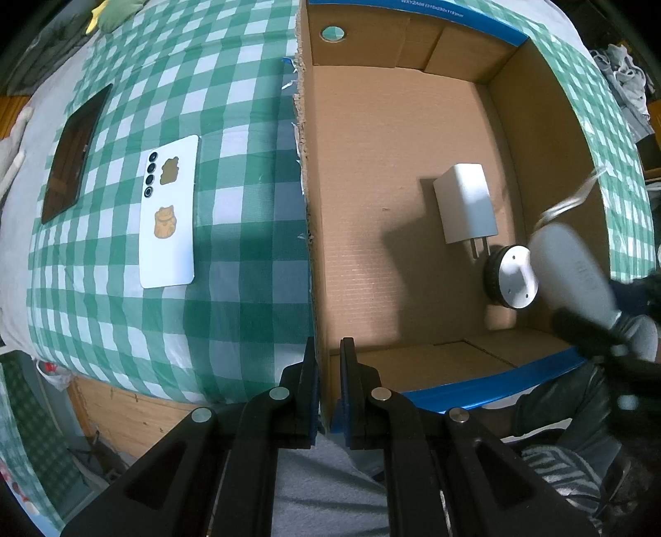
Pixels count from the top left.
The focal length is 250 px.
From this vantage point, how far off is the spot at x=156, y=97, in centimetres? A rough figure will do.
21
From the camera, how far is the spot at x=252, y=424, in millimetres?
63
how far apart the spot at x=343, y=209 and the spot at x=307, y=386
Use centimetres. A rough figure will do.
16
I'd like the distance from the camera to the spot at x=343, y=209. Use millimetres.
206
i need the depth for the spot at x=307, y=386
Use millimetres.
84
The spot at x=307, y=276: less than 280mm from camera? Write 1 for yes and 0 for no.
1
